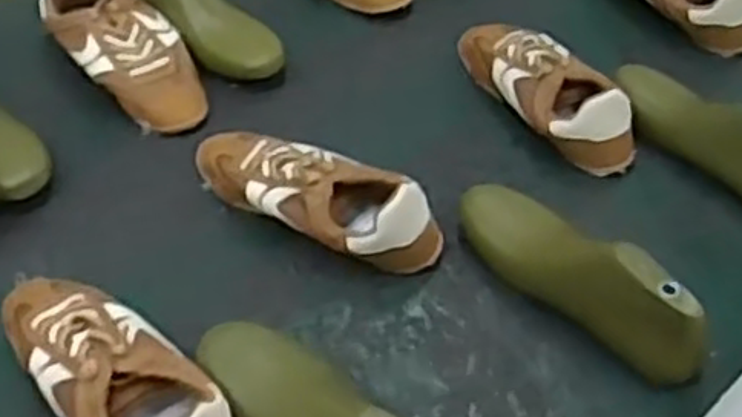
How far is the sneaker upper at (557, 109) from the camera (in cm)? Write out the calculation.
Endpoints: (470, 28), (632, 163)
Actual span ≈ 20.8 cm
Span in the image = √((632 − 470)² + (163 − 28)²) = 211 px
Focal length ≈ 990 px
Distance = focal length × actual span ÷ span in the image = 990 × 20.8 ÷ 211 = 97.6 cm
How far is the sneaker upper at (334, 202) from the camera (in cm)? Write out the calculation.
Endpoints: (199, 143), (443, 243)
Actual span ≈ 22.5 cm
Span in the image = √((443 − 199)² + (243 − 143)²) = 264 px
Distance = focal length × actual span ÷ span in the image = 990 × 22.5 ÷ 264 = 84.4 cm
